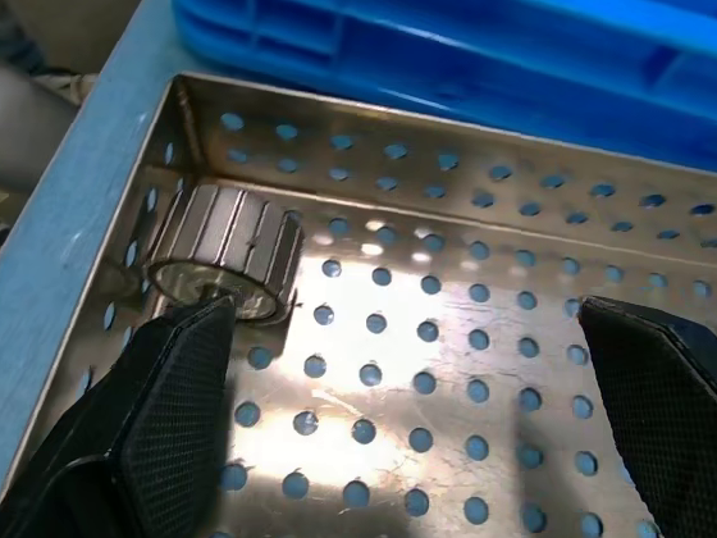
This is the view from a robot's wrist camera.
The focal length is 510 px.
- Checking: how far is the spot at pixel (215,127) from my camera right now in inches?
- 5.2 inches
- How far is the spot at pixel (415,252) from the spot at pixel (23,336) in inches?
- 4.1 inches
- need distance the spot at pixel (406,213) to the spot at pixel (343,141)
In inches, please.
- 1.3 inches
